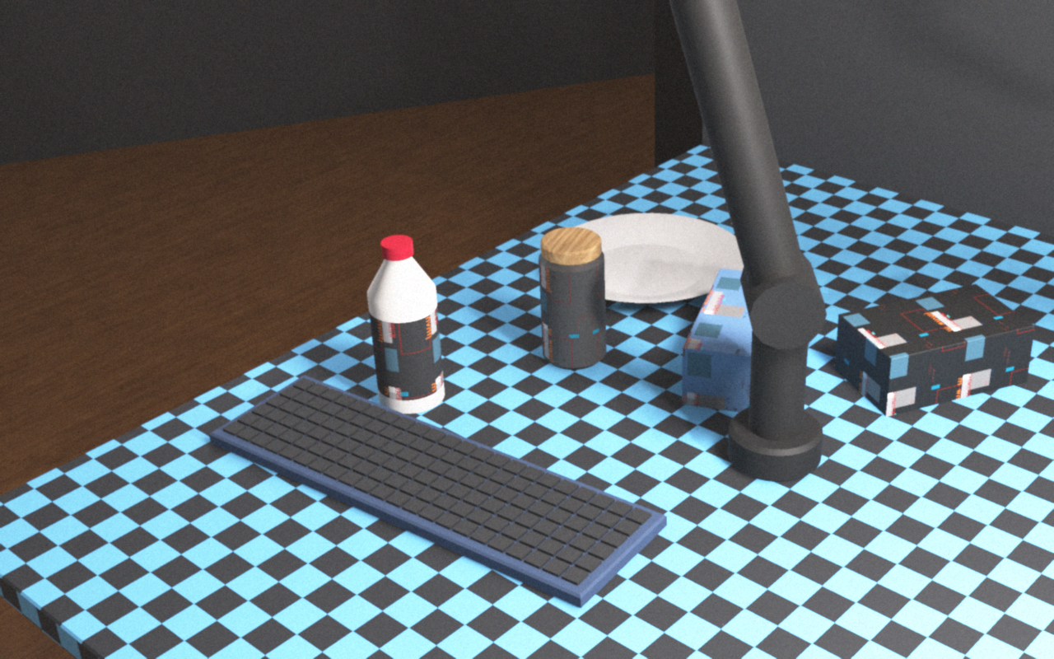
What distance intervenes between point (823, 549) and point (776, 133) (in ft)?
2.770

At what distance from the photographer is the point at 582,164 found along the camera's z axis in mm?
4243

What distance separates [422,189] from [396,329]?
280.4 cm

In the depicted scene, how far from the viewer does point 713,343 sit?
53.94 inches

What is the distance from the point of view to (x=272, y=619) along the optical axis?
1.147 m

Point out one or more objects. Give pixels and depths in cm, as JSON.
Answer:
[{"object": "bottle", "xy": [405, 331], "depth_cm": 136.2}, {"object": "box", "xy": [933, 348], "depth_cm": 134.5}]

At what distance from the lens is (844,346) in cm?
141.4

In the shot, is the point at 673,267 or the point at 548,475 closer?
the point at 548,475

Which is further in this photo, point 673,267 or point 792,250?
point 673,267

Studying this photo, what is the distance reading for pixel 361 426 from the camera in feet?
4.461

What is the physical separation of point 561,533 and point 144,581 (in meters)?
0.352

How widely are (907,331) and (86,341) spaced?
8.200 feet

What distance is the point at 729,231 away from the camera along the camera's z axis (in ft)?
5.688

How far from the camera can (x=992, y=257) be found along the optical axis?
5.395ft

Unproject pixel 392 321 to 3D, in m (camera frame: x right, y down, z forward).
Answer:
(-0.128, -0.007, 1.357)

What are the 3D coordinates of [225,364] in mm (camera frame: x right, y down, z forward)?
(-699, 81, 3301)

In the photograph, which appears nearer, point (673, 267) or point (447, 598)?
point (447, 598)

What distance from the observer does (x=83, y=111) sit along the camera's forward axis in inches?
174.71
